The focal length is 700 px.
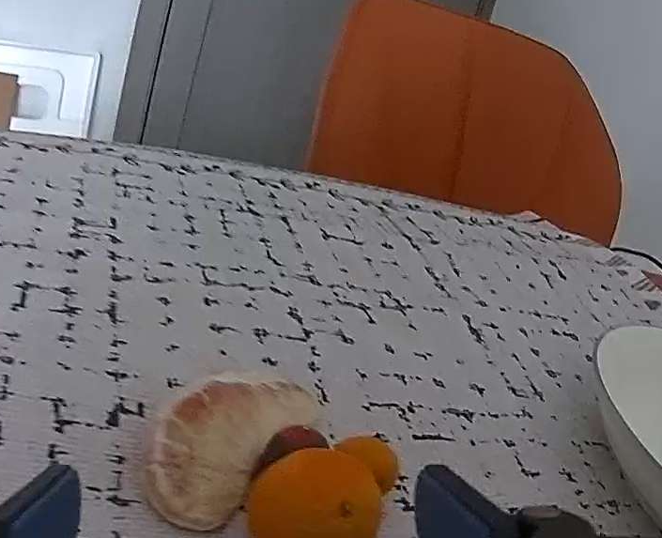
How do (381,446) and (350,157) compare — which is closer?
(381,446)

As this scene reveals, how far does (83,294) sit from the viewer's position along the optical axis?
306mm

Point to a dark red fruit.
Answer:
[292, 439]

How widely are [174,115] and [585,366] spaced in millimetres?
1468

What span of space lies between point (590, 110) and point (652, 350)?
615 millimetres

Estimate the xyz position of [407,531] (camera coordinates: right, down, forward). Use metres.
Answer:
(0.029, 0.095, 0.242)

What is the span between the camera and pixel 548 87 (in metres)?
0.903

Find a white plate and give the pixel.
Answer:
[634, 424]

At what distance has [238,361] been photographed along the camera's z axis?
0.962ft

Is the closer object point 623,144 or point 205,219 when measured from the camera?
point 205,219

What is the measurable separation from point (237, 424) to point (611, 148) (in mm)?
821

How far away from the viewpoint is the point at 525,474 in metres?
0.291

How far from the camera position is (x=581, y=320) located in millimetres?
461

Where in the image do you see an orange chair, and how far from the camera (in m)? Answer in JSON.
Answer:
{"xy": [456, 115], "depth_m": 0.865}

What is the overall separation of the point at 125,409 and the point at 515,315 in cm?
26.7

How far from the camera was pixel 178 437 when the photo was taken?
0.737 ft

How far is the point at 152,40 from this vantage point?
158.7 centimetres

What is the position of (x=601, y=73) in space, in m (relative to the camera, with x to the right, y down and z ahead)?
(0.580, -0.416, 1.370)

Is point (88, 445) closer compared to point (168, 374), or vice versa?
point (88, 445)

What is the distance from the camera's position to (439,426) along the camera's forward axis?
0.998 feet
